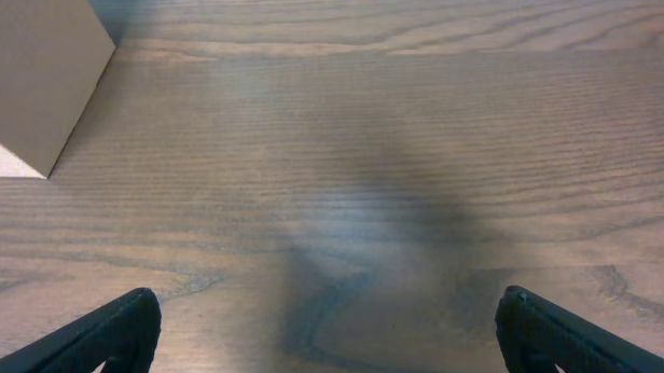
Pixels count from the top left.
Which has the lower depth value, point x=379, y=36 or point x=280, y=294? -> Point x=280, y=294
farther from camera: point x=111, y=177 or point x=364, y=47? -> Point x=364, y=47
Give me the range from the camera to point x=519, y=119. -> 0.248 m
From the camera, how far is point x=627, y=307? -> 0.183 m
Estimate the camera's range to point x=168, y=23. -> 0.306 m
